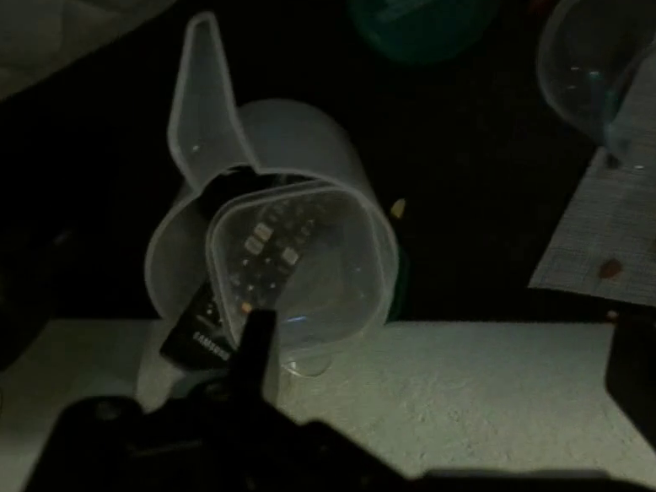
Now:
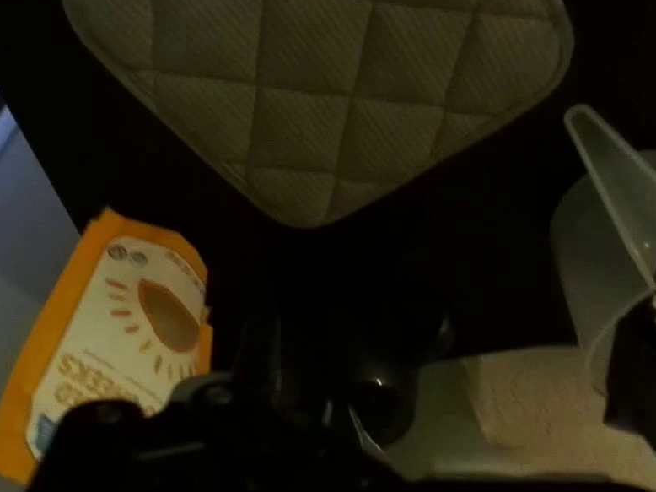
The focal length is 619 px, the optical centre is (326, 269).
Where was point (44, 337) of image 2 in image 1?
out of view
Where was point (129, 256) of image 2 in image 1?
out of view
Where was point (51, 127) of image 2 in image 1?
out of view
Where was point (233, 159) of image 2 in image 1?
out of view
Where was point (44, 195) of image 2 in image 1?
out of view
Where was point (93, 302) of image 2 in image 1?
out of view
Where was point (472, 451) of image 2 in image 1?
hidden
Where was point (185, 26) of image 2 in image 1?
out of view
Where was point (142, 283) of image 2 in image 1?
out of view
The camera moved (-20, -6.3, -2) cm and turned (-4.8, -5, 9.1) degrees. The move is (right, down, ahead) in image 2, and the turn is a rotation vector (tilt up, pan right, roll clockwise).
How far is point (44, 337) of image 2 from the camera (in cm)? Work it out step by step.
In image 1: out of view, so can't triangulate
Depth ≈ 31.4 cm
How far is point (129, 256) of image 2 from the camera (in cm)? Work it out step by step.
In image 1: out of view, so can't triangulate
Depth ≈ 38.2 cm
